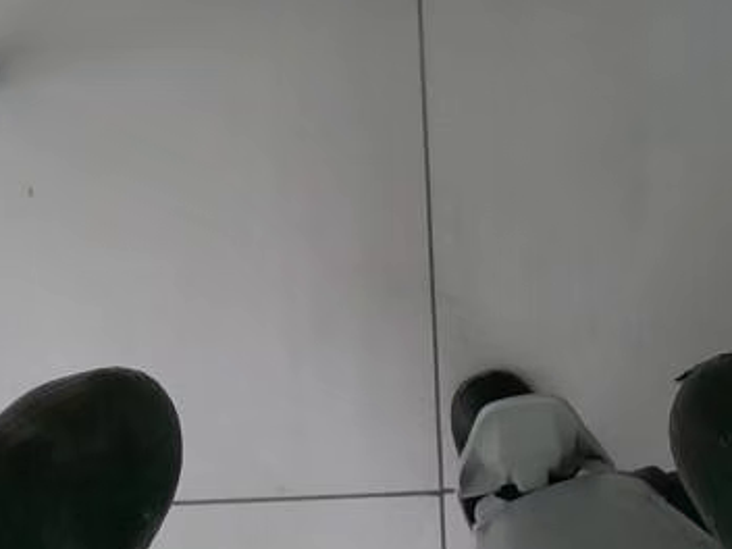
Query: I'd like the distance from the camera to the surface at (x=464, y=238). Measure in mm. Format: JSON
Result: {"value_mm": 627}
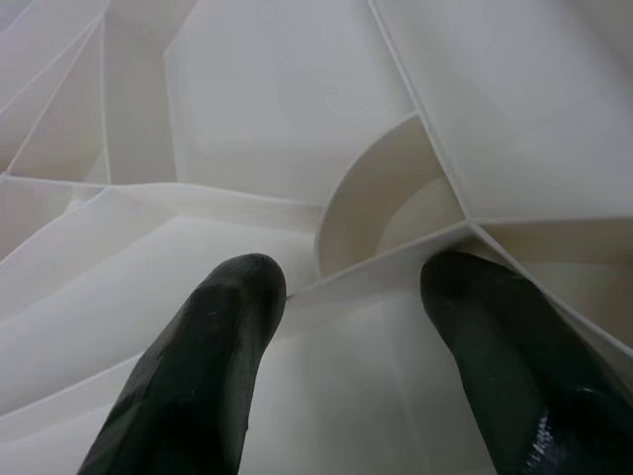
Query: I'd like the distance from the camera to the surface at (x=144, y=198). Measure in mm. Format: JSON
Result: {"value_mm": 158}
